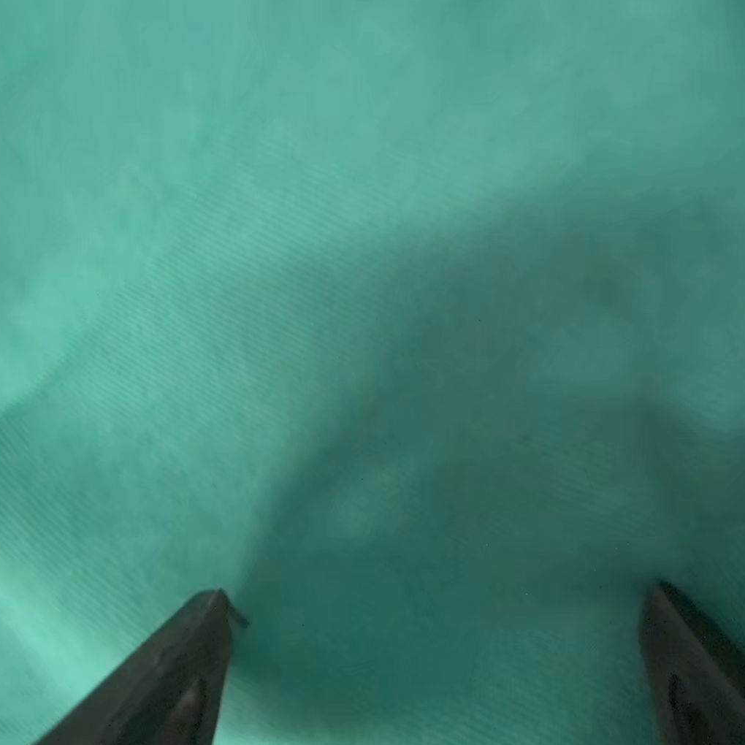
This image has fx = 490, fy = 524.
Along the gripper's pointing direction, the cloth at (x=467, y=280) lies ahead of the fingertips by 0.037 metres.
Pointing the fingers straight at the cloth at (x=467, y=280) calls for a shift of 0.006 metres right and 0.054 metres up.
